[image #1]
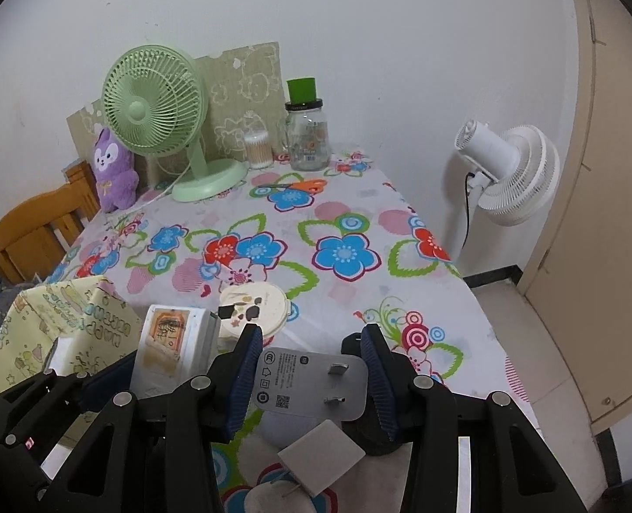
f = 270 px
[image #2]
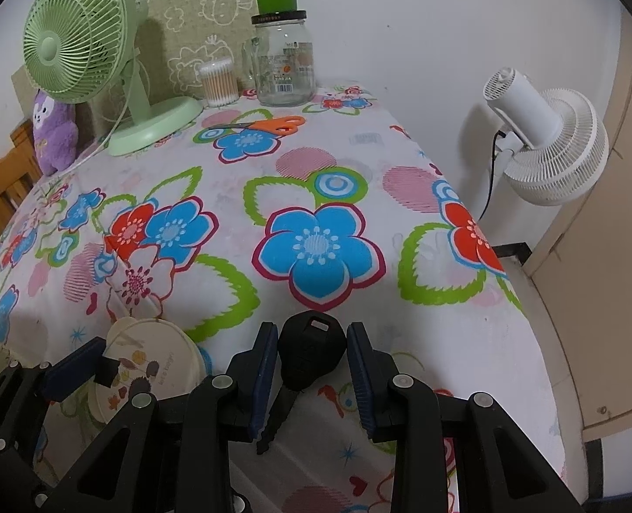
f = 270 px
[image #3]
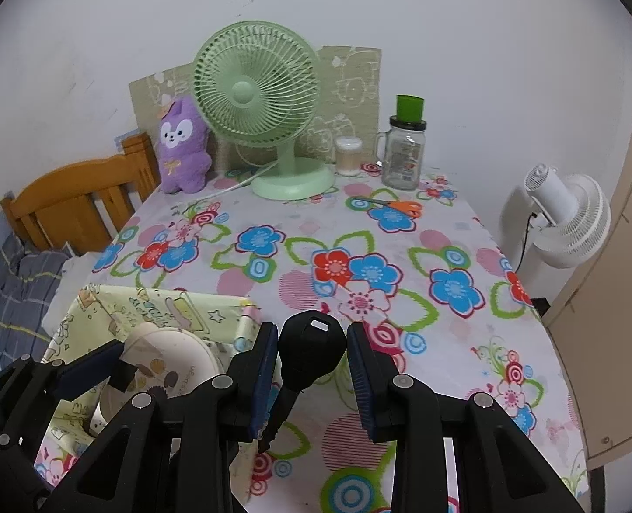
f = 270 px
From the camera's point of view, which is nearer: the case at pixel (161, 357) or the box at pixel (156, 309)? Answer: The case.
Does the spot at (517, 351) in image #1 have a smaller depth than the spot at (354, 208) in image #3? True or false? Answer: False.
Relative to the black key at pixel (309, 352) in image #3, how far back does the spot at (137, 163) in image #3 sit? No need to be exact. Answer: Approximately 0.42 metres.
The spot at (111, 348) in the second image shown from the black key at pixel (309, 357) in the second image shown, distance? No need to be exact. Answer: Approximately 0.12 metres.
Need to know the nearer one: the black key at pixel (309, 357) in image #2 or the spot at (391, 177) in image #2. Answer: The black key at pixel (309, 357) in image #2.
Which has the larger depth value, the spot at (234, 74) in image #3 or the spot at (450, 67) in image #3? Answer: The spot at (450, 67) in image #3.
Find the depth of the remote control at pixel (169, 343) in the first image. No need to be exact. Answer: Approximately 0.12 metres.
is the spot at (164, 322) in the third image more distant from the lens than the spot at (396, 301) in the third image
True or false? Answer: False.
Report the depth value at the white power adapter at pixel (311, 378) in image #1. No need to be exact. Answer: Approximately 0.10 metres.
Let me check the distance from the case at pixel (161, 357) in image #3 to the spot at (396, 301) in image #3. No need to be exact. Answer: Approximately 0.26 metres.
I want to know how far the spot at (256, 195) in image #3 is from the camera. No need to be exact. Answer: Approximately 0.50 metres.
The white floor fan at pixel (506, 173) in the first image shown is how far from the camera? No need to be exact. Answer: Approximately 0.50 metres.
